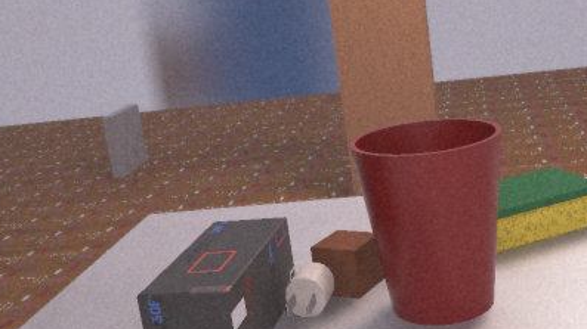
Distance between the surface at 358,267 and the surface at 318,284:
3 cm
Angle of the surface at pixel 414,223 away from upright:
7 deg
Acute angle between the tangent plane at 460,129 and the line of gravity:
7 deg
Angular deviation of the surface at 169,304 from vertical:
0 deg
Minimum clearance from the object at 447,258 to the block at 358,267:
2 cm
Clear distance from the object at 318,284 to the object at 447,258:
4 cm
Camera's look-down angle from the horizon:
14 deg
